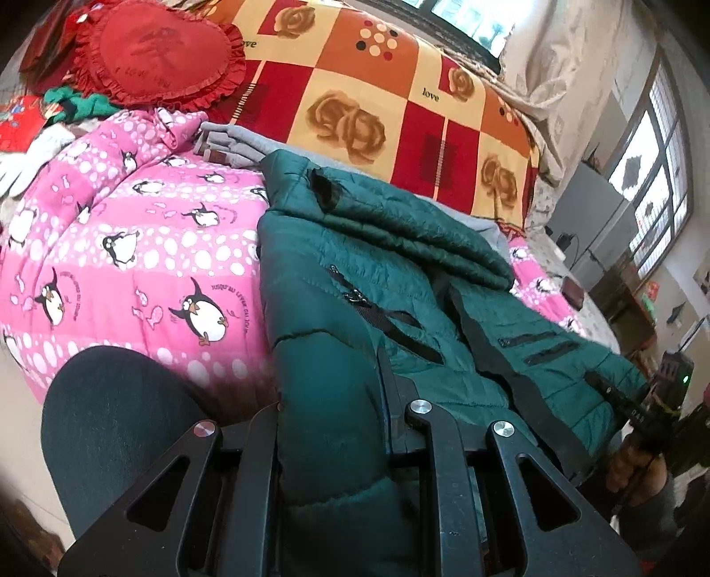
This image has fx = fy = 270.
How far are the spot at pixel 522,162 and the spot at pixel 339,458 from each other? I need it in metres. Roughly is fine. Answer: about 1.04 metres
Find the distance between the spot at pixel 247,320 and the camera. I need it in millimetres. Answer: about 228 millimetres
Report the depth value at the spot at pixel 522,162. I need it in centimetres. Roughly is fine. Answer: about 75 centimetres
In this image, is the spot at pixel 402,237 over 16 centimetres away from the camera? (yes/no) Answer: yes
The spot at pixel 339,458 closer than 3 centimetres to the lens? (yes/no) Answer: no
